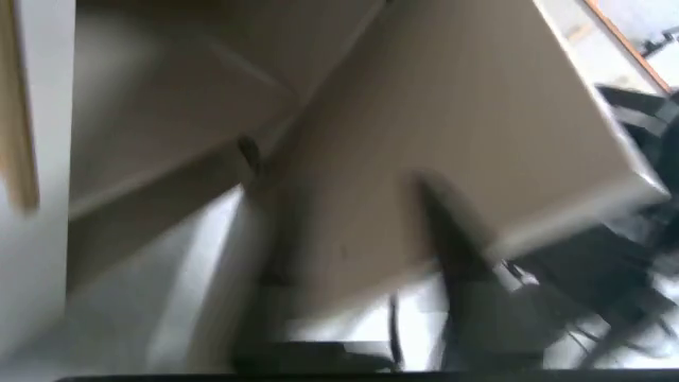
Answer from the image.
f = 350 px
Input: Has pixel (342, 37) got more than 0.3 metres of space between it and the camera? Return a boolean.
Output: True
